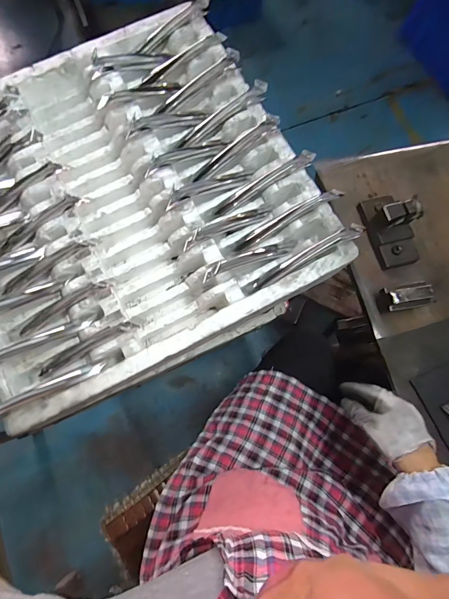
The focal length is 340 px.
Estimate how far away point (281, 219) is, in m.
0.49
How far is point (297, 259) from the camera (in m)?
0.48
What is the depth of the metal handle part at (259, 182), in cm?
52.1
